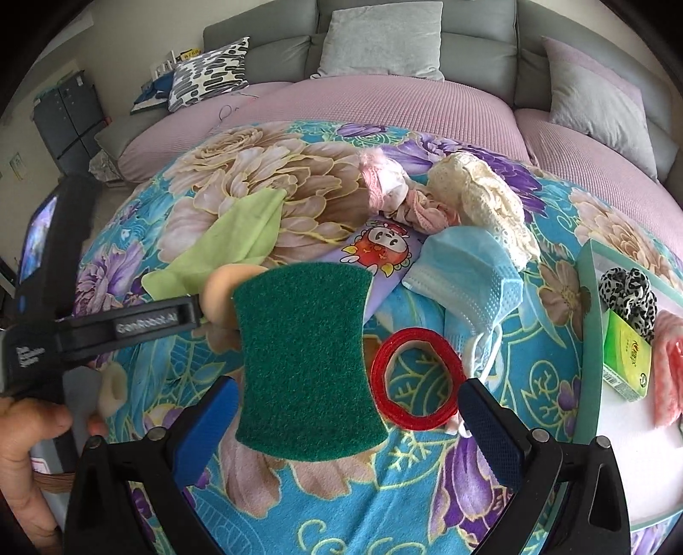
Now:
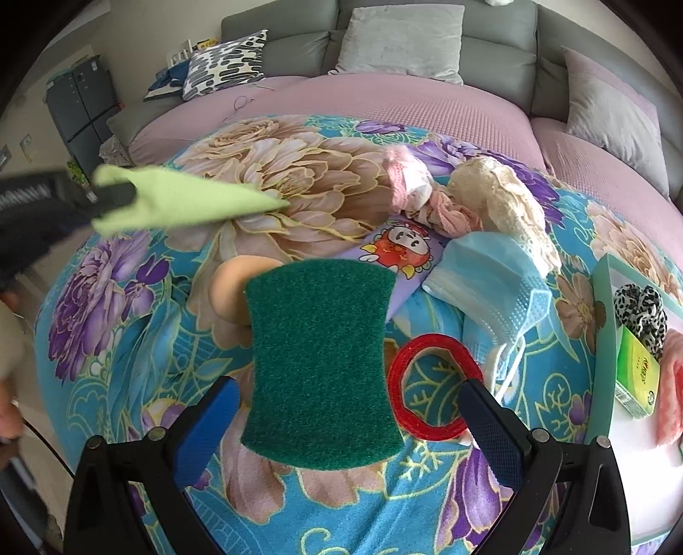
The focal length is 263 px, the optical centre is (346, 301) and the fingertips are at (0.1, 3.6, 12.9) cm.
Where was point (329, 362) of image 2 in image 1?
[312, 359]
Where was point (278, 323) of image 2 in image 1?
[264, 325]
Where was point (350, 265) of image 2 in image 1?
[328, 267]
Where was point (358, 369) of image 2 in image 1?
[339, 364]
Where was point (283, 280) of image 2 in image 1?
[267, 285]
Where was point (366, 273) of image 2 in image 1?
[343, 274]
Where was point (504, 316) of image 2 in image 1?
[480, 307]
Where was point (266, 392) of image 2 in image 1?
[255, 390]
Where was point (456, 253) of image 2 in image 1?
[433, 249]
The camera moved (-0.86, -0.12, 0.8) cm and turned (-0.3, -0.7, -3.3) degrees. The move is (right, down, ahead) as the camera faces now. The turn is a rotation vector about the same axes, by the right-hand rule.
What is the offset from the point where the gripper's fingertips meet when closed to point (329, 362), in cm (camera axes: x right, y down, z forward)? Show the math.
In image 1: (312, 359)
Lens distortion: small
With the camera's turn undone = (312, 359) rotated by (0.3, 0.7, 3.3) degrees = (312, 356)
Disparity in x = 312 - 329 = -17 px
Pixels from centre = 312 - 346 = -34 px
Depth = (focal length * move right - pixels from centre * move ahead) / disparity = (263 * (-0.86) - (-34) * 0.8) / (-17) = (-226.18 - (-27.2)) / (-17) = -198.98 / (-17) = 11.7 cm
Right of the camera = (x - centre x) * depth / focal length = (329 - 346) * 11.7 / 263 = -0.8 cm
Down from the camera = (y - centre y) * depth / focal length = (362 - 301) * 11.7 / 263 = 2.7 cm
From the fingertips = (right, down, depth) - fingertips = (-0.8, 2.7, 11.7) - (0.1, 3.6, 12.9) = (-0.9, -0.9, -1.2) cm
If I closed now, would that point be between the fingertips? maybe
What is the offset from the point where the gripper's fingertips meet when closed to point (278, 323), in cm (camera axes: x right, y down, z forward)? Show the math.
In image 1: (264, 325)
Lens distortion: too large to triangulate
Depth ≈ 11.9 cm
Right of the camera = (x - centre x) * depth / focal length = (278 - 346) * 11.9 / 263 = -3.1 cm
Down from the camera = (y - centre y) * depth / focal length = (323 - 301) * 11.9 / 263 = 1.0 cm
From the fingertips = (right, down, depth) - fingertips = (-3.1, 1.0, 11.9) - (0.1, 3.6, 12.9) = (-3.2, -2.6, -1.0) cm
If I closed now, would that point be between the fingertips? no
